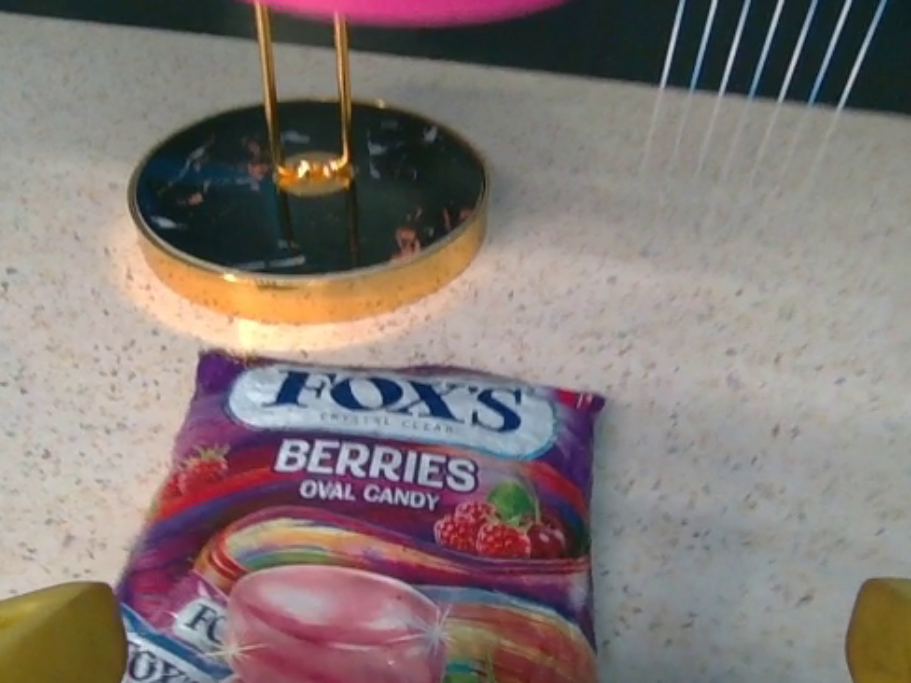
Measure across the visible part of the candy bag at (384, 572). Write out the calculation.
Physical size ≈ 11.4 cm
Edge pixels: (126, 569), (589, 575)
Size in pixels = √((589 − 126)² + (575 − 569)²) = 463 px
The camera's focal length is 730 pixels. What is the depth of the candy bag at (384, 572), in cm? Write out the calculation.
Depth = focal length × physical size / size in pixels = 730 × 11.4 / 463 = 18.0 cm
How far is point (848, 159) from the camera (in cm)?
40.5
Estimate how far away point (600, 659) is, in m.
0.192
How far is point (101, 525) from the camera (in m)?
0.212
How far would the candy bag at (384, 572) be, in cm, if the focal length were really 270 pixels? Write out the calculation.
Depth = focal length × physical size / size in pixels = 270 × 11.4 / 463 = 6.6 cm
